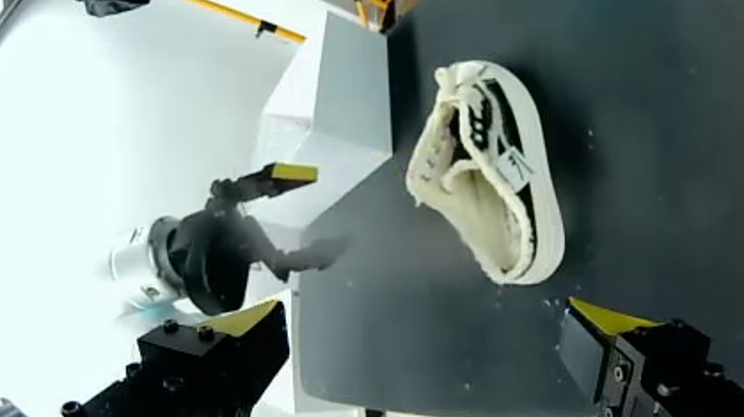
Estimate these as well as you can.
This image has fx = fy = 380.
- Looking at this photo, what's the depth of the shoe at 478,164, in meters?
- It's roughly 0.308 m from the lens.
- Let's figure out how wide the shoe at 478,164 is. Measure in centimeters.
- My estimate is 13.6 cm.
